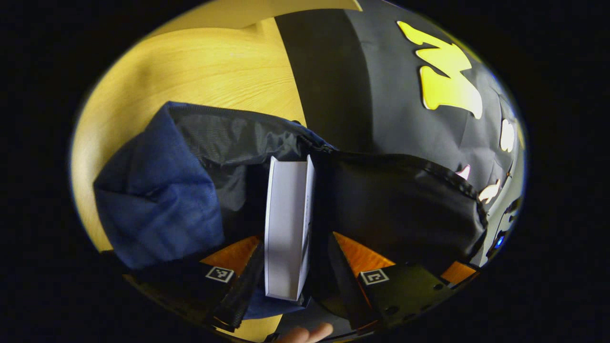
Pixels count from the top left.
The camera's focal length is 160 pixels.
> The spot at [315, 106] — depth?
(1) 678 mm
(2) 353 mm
(2) 353 mm
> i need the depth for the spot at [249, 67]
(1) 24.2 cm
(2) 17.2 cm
(2) 17.2 cm
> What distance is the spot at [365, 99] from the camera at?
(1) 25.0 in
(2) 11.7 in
(2) 11.7 in
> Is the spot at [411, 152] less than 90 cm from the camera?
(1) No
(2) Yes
(2) Yes
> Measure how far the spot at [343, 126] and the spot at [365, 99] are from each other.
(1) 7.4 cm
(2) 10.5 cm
(2) 10.5 cm
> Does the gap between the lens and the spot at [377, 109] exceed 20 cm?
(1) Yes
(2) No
(1) Yes
